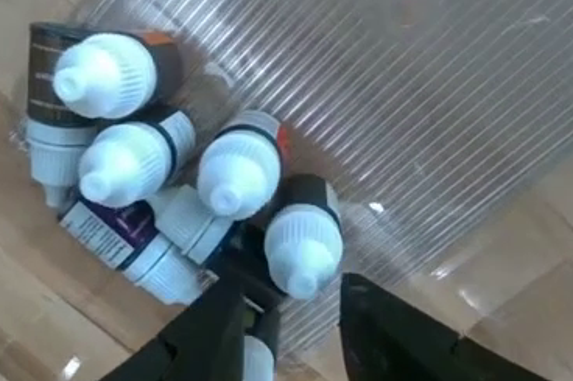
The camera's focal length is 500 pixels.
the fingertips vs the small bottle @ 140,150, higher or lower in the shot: Lower
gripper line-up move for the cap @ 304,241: Right by 0.2cm, up by 1.1cm
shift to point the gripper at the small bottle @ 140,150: Left by 3.4cm, up by 2.9cm
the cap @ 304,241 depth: 10.8cm
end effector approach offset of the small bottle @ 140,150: 1.1cm
